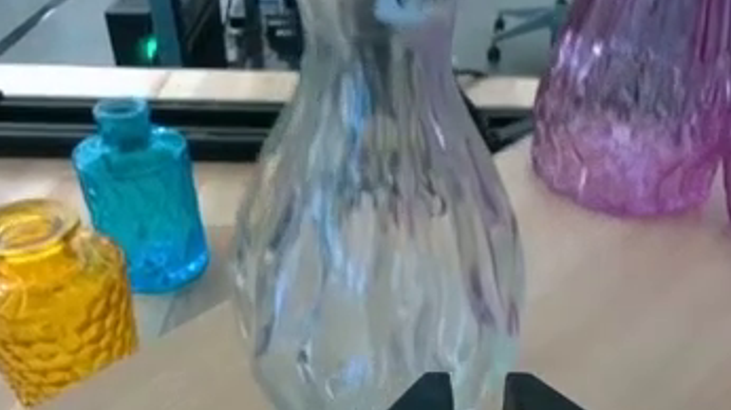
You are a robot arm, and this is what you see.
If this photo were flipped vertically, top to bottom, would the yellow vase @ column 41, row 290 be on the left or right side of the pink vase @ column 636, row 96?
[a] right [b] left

[b] left

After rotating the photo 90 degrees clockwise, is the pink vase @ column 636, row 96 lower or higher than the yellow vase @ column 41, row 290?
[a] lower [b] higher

[a] lower

